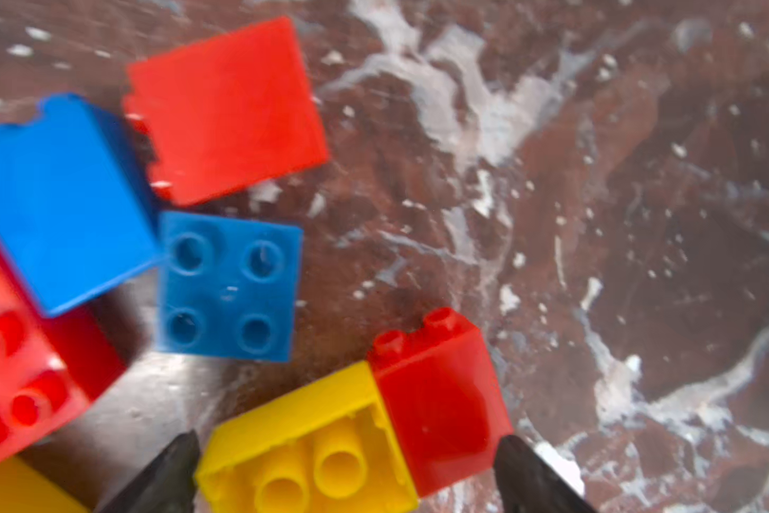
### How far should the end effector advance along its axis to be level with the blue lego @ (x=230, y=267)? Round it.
1 cm or so.

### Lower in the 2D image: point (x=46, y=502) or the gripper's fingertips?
Point (x=46, y=502) is lower in the 2D image.

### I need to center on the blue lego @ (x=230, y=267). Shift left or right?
The blue lego @ (x=230, y=267)? left.

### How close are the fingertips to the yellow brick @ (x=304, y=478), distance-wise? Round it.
The yellow brick @ (x=304, y=478) is 1 cm away.

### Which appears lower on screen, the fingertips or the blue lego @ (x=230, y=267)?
The fingertips are lower in the shot.

